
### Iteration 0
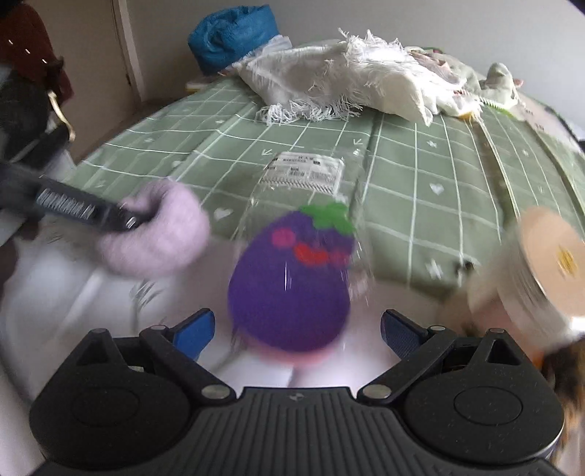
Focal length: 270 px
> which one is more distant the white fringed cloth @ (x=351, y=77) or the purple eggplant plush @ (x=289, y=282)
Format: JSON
{"answer": "white fringed cloth"}

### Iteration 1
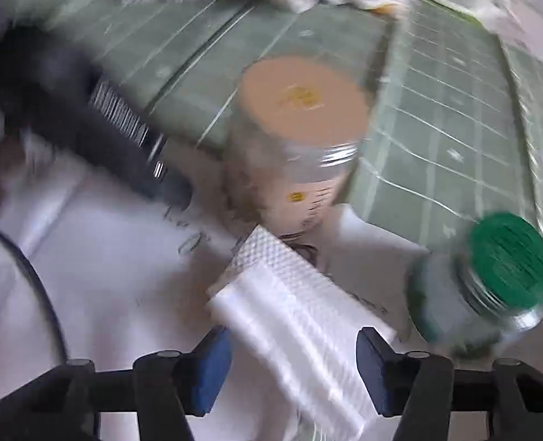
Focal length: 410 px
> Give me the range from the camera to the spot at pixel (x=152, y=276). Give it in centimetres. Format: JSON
{"answer_cm": 23.7}
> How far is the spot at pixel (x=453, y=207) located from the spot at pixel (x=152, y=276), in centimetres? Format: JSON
{"answer_cm": 24.2}
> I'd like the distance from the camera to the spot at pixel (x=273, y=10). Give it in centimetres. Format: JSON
{"answer_cm": 44.8}
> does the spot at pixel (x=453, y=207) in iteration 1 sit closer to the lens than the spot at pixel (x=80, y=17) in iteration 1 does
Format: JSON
{"answer": true}
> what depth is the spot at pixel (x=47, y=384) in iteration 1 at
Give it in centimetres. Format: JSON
{"answer_cm": 7.5}
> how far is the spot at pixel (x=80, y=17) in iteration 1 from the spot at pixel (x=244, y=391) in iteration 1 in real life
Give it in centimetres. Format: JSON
{"answer_cm": 41.7}
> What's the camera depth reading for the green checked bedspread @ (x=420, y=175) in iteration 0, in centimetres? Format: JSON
{"answer_cm": 26.7}
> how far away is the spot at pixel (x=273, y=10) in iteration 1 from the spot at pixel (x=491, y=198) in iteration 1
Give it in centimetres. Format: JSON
{"answer_cm": 32.3}
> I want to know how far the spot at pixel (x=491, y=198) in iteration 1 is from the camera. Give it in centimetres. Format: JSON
{"answer_cm": 33.7}
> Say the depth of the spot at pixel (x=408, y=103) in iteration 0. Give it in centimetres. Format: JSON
{"answer_cm": 27.7}
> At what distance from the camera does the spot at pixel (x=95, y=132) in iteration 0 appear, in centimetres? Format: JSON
{"answer_cm": 149.8}
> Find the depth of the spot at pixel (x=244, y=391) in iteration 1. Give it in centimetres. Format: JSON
{"answer_cm": 20.6}
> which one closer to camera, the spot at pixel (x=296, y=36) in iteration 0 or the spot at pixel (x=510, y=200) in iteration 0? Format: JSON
{"answer": "spot at pixel (x=510, y=200) in iteration 0"}
